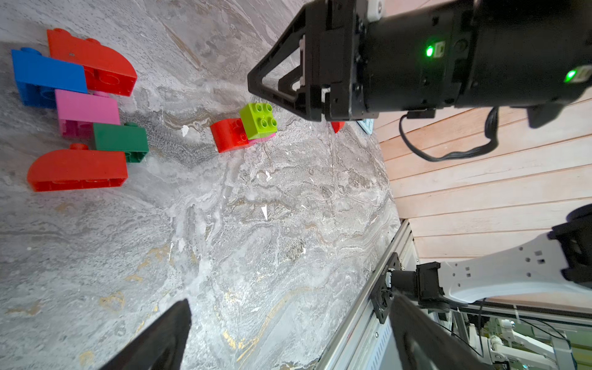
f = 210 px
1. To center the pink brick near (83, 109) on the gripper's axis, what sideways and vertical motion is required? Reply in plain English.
Needs 14.4 cm to the left and 6.9 cm up to point at the pink brick near (83, 109).
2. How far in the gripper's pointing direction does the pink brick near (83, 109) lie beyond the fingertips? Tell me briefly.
9.0 cm in the pointing direction.
